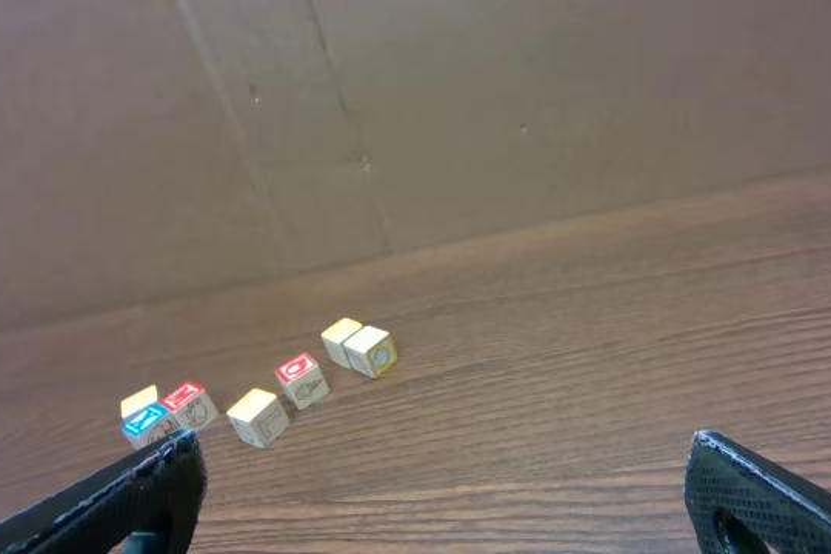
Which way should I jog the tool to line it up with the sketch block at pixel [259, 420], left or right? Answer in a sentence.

With the gripper as reference, the sketch block at pixel [259, 420] sits to the left.

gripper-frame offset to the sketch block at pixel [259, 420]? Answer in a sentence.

The fingertips will meet the sketch block at pixel [259, 420] after a gripper-frame move of 14.2 cm left, 18.9 cm down and 22.8 cm forward.

